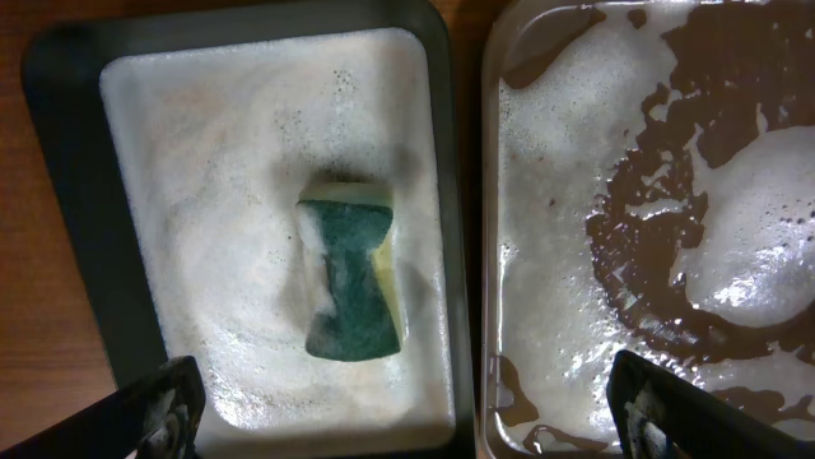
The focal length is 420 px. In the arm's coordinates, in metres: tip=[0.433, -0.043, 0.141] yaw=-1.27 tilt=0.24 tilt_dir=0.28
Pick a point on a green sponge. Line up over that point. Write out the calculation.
Green sponge: at (344, 209)
Where the gripper would land: (405, 235)
Error right in the image ~ -0.030 m
Error up in the image ~ 0.020 m
Image right, in the arm's axes = (cos(yaw), sin(yaw)) = (cos(-1.27), sin(-1.27)) = (0.296, -0.955)
Image up, in the arm's axes = (-sin(yaw), cos(yaw)) = (0.955, 0.296)
Move = error right * image right + error up * image up = -0.030 * (0.296, -0.955) + 0.020 * (0.955, 0.296) = (0.010, 0.035) m
New position = tip + move = (0.433, -0.043) + (0.010, 0.035) = (0.443, -0.008) m
Length of the move = sqrt(0.010**2 + 0.035**2) = 0.036 m
Lined up already (within 0.02 m)? 0.036 >= 0.02, so no
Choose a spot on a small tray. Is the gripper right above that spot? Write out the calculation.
Small tray: at (71, 51)
Where the gripper would land: (405, 235)
Error right in the image ~ -0.158 m
Error up in the image ~ 0.093 m
Image right, in the arm's axes = (cos(yaw), sin(yaw)) = (cos(-1.27), sin(-1.27)) = (0.296, -0.955)
Image up, in the arm's axes = (-sin(yaw), cos(yaw)) = (0.955, 0.296)
Move = error right * image right + error up * image up = -0.158 * (0.296, -0.955) + 0.093 * (0.955, 0.296) = (0.042, 0.178) m
New position = tip + move = (0.433, -0.043) + (0.042, 0.178) = (0.475, 0.135) m
Length of the move = sqrt(0.042**2 + 0.178**2) = 0.183 m
Lined up (within 0.02 m)? 0.183 >= 0.02, so no
